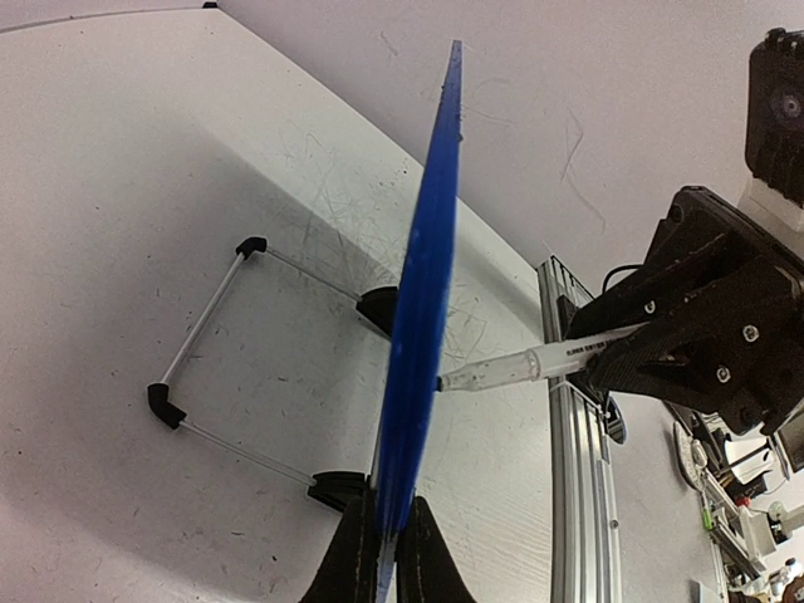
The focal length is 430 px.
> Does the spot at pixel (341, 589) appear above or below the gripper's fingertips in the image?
below
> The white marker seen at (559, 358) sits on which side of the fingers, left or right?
right
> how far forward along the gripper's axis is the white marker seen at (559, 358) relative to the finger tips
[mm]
44 millimeters
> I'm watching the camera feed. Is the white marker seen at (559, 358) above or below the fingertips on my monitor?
above
